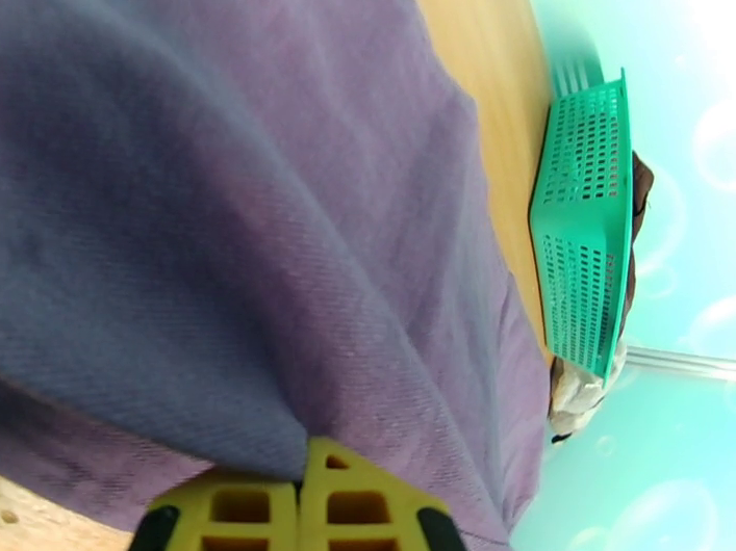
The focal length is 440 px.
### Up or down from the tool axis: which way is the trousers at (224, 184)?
up

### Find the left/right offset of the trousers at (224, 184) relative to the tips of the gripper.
22 millimeters to the left

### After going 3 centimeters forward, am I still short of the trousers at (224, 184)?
yes

